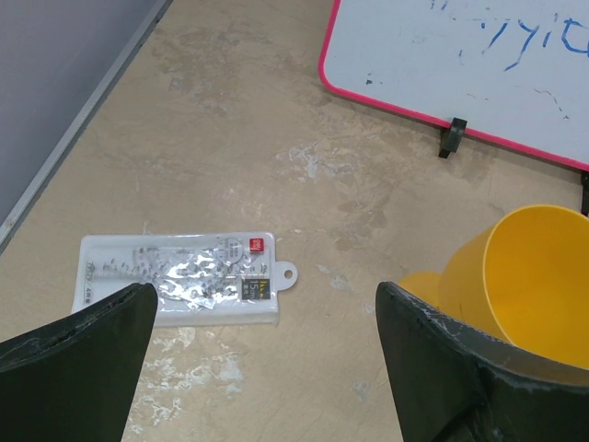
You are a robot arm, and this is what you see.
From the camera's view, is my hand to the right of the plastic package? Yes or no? Yes
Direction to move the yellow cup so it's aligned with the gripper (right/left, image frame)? left
